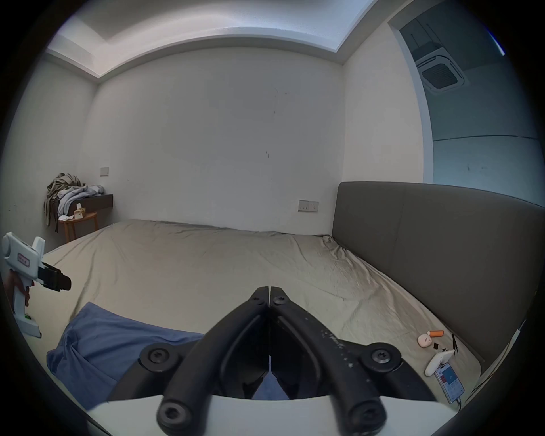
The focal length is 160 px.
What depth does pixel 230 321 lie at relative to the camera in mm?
66

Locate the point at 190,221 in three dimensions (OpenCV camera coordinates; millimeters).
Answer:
(-712, 25, 1290)

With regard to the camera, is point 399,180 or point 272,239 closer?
point 399,180

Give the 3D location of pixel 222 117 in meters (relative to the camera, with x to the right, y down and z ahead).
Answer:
(-0.424, -0.854, 1.145)

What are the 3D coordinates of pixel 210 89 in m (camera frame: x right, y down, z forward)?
(-0.561, -1.156, 1.071)

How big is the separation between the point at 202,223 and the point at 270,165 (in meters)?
0.754

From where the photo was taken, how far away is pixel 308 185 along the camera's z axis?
132.7 centimetres

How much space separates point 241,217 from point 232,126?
77.8 centimetres

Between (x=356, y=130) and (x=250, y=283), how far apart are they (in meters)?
1.345

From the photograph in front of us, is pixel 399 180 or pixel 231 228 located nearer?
pixel 399 180

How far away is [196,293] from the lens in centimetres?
49.3

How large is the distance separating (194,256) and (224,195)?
64.1 cm

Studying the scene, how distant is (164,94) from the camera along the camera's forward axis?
3.323 feet

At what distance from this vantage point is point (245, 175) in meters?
1.266

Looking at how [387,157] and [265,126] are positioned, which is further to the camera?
[265,126]

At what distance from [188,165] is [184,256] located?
2.723ft

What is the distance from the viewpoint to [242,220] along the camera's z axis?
1.335 metres

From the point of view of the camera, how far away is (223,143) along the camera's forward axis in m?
1.194

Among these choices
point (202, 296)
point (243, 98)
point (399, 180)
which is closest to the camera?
point (202, 296)

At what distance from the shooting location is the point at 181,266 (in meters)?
0.646

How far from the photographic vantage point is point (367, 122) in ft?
3.041

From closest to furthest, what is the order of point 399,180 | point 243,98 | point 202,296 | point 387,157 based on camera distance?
point 202,296 < point 399,180 < point 387,157 < point 243,98

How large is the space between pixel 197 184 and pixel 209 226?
372mm
